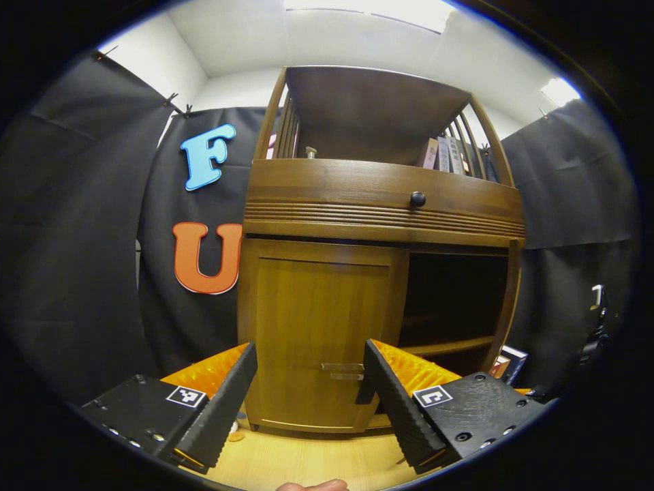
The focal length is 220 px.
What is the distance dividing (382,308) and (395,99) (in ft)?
2.16

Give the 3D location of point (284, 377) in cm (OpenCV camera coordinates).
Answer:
(-7.0, 25.8, 30.7)

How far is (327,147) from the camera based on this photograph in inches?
26.46

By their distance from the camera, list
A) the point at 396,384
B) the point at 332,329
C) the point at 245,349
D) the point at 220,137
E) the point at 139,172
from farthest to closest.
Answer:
the point at 220,137 > the point at 139,172 > the point at 332,329 > the point at 245,349 > the point at 396,384

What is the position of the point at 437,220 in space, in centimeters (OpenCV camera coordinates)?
(17.5, -4.5, 31.2)

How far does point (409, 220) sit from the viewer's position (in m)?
0.31

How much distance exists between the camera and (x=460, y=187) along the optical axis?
0.32 meters

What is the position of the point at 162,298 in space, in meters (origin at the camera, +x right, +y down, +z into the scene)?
(-0.589, 0.214, 0.600)

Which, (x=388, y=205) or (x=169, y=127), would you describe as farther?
(x=169, y=127)

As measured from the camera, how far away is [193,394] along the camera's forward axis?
0.06 metres

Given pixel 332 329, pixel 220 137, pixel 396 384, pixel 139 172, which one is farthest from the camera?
pixel 220 137

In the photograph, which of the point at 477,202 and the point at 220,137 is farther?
the point at 220,137

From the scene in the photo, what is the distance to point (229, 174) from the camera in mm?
710

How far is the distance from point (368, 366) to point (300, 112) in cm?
75.9

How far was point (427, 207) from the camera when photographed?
12.37 inches

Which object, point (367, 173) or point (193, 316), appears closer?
point (367, 173)

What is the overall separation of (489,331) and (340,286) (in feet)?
1.18

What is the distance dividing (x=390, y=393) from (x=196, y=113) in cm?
118.1

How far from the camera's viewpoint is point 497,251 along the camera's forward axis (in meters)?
0.31

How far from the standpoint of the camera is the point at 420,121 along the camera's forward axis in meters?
0.58

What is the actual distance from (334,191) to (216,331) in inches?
26.55

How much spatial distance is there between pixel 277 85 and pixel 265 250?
459 millimetres

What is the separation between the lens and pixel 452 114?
1.673 feet
